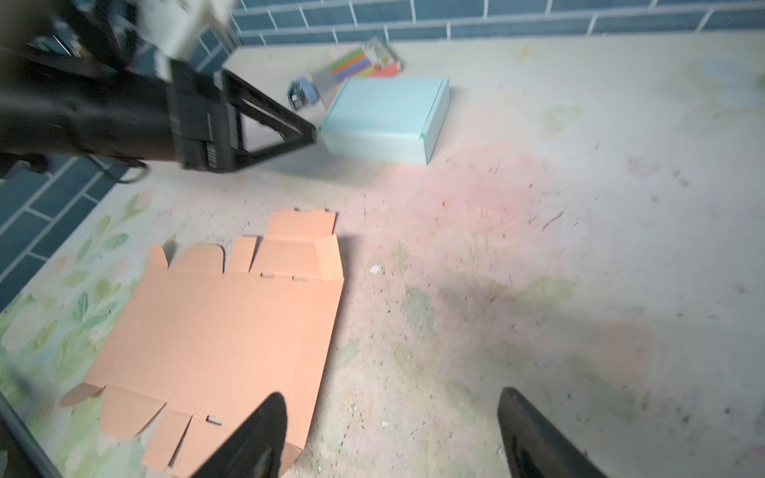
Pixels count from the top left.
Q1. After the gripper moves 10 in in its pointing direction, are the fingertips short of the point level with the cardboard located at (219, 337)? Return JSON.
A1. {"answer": false}

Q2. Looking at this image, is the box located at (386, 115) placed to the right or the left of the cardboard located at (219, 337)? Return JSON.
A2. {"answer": "right"}

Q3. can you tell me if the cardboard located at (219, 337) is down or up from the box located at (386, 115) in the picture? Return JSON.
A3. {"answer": "down"}

